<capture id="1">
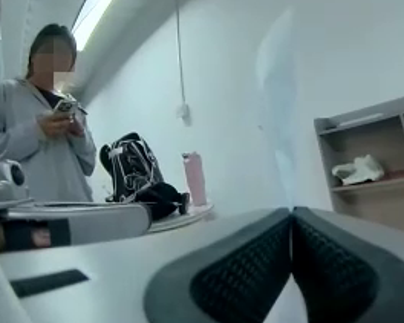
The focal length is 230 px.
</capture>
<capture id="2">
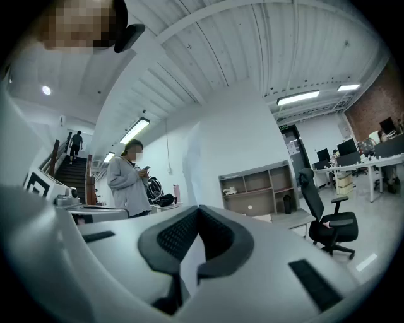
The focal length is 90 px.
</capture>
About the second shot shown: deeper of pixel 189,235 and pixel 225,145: Pixel 225,145.
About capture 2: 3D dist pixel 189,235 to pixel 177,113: 90.7 inches.
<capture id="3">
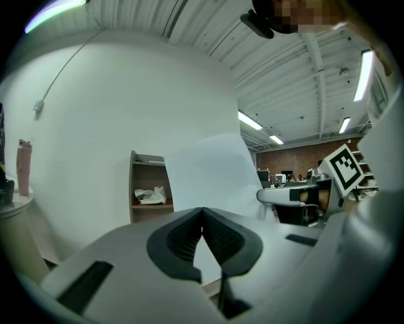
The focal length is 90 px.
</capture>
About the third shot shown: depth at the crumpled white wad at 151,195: 17.1 inches.
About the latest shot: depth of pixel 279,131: 119.6 inches.
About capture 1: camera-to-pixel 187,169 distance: 48.9 inches.
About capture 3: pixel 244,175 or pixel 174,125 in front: Pixel 244,175.
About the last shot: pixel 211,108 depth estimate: 33.0 inches.
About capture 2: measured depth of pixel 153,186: 55.2 inches.
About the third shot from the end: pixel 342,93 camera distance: 30.5 inches.
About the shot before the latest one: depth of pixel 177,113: 79.1 inches.
